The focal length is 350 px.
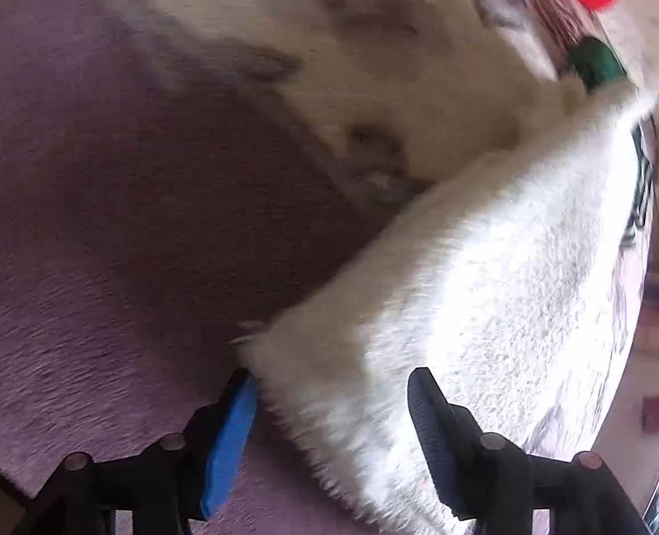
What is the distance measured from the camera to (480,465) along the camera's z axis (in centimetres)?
6.4

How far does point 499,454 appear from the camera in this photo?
0.208 ft

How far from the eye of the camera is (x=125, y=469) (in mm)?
60

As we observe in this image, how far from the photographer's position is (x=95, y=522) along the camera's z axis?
0.043 meters

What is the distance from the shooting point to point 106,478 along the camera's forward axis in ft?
0.185

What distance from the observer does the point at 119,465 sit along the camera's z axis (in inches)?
2.40

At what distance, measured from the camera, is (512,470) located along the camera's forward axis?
0.189ft

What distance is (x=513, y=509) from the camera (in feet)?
0.154

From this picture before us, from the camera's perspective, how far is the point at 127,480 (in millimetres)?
57

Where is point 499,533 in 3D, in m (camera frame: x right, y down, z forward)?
(0.030, 0.047, 0.042)
